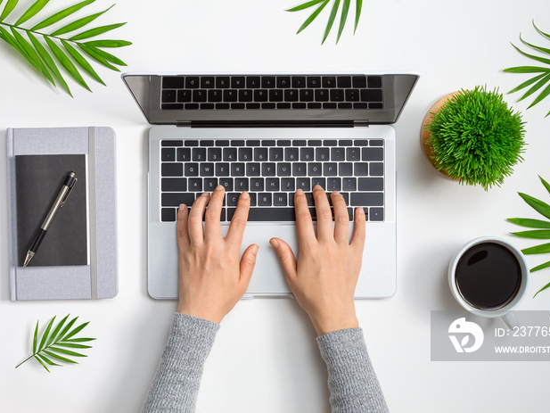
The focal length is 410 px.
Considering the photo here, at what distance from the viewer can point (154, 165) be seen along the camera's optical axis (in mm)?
718

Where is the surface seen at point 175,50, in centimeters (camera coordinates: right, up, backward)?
(-18, 28, -74)

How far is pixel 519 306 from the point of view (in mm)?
721

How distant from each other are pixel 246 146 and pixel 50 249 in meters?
0.39

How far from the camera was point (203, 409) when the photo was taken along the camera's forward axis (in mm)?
737

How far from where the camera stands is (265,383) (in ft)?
2.41

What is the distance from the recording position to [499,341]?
73 centimetres

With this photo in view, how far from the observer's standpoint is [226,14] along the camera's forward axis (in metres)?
0.74

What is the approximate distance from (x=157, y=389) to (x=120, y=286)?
0.63 feet

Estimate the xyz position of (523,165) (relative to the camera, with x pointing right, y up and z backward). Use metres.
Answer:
(0.46, 0.08, -0.73)

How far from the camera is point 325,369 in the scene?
2.40 feet

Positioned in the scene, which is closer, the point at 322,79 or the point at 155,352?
the point at 322,79

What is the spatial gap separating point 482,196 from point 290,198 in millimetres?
355

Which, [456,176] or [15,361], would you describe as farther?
[15,361]

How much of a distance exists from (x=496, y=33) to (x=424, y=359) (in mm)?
611

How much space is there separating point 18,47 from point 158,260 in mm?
449

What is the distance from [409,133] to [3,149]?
2.44 ft

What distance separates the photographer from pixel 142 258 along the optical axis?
29.5 inches

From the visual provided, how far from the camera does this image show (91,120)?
76 centimetres

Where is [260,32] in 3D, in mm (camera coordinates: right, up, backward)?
(-26, 316, -738)
